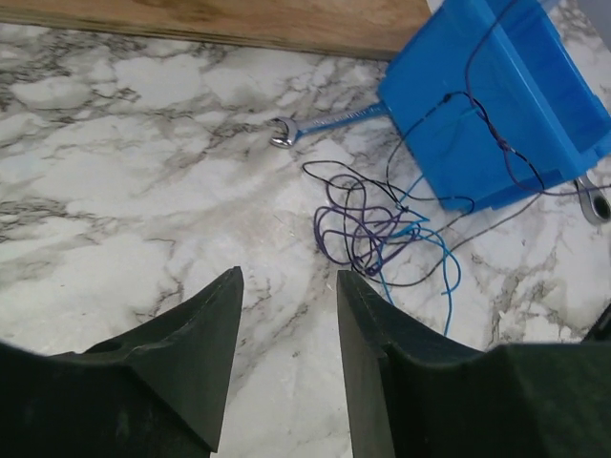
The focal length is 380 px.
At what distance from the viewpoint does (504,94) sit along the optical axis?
0.239 metres

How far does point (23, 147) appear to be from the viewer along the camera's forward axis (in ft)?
0.696

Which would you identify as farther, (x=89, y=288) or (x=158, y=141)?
(x=158, y=141)

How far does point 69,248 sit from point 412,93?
266 mm

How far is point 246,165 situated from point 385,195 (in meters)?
0.116

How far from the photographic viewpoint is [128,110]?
0.243m

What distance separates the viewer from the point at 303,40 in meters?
0.306

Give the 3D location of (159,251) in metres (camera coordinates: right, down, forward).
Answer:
(-0.090, 0.011, 0.225)

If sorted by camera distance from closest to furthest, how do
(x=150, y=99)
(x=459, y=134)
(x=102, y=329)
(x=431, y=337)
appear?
1. (x=431, y=337)
2. (x=102, y=329)
3. (x=150, y=99)
4. (x=459, y=134)

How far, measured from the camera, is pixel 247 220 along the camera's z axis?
254 millimetres

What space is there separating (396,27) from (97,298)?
34.6 centimetres

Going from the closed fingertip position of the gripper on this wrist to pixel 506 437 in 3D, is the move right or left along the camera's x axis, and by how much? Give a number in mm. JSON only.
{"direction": "right", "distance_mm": 26}

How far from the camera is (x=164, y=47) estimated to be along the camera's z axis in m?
0.267

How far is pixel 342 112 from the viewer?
31.4 centimetres

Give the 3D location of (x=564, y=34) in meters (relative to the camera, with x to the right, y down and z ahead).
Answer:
(0.363, -0.281, 0.523)

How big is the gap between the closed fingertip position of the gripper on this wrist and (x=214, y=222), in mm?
113

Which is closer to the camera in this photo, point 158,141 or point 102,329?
point 102,329

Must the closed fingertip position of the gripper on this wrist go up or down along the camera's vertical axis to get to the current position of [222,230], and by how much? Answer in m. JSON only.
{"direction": "up", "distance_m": 0.021}

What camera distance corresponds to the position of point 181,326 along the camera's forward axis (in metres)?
0.087

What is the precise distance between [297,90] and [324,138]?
0.046 meters

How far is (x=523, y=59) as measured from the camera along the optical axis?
412 millimetres

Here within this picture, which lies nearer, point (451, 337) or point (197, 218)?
point (197, 218)

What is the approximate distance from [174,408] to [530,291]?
0.357m

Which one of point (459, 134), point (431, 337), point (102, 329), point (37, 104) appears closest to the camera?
point (431, 337)

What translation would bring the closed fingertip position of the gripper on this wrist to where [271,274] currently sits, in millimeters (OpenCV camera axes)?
(-18, 8, 100)

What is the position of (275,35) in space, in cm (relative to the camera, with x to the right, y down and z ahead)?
(-2.6, -15.7, 29.5)

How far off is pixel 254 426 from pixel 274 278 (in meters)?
0.090
